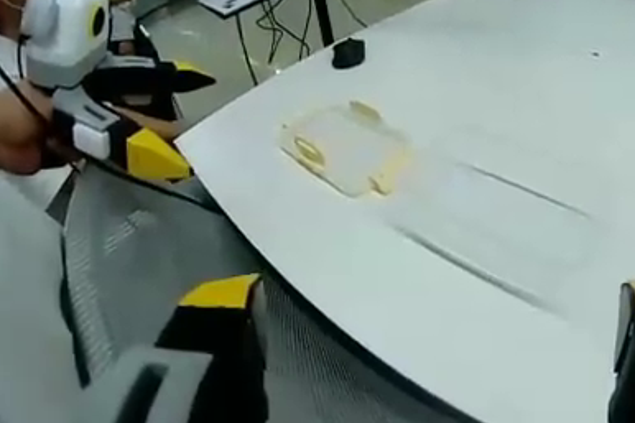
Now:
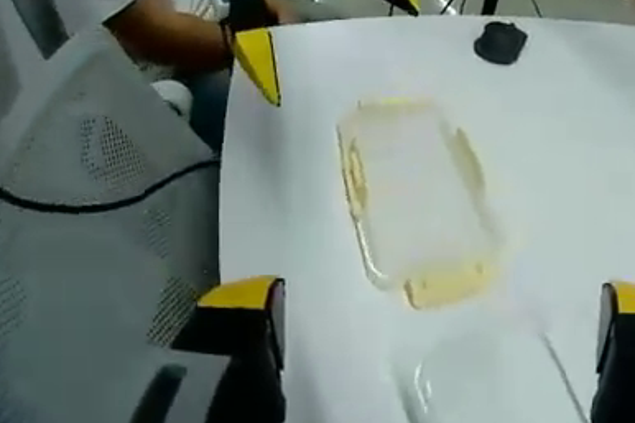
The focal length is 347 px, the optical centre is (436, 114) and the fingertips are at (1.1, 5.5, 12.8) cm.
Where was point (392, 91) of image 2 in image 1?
[293, 115]
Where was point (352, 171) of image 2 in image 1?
[305, 152]
